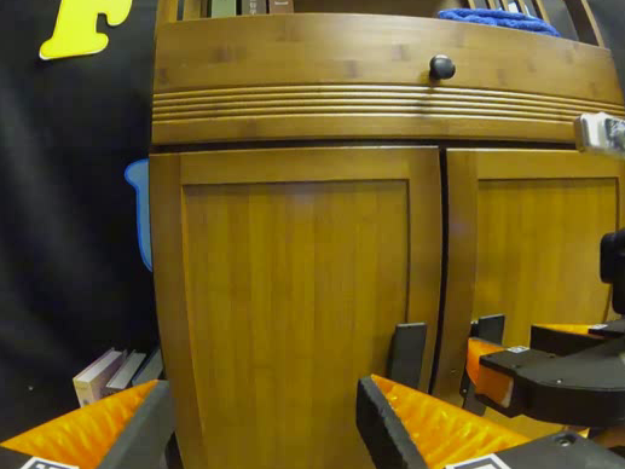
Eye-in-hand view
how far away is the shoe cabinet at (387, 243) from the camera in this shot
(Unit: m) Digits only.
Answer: 0.37
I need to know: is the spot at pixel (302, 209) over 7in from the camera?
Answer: Yes
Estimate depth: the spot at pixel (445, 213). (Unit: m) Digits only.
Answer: 0.37
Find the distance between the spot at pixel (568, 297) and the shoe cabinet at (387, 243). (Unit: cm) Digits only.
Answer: 25
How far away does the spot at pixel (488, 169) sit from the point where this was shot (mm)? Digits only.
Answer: 358
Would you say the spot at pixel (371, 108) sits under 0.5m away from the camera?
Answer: Yes
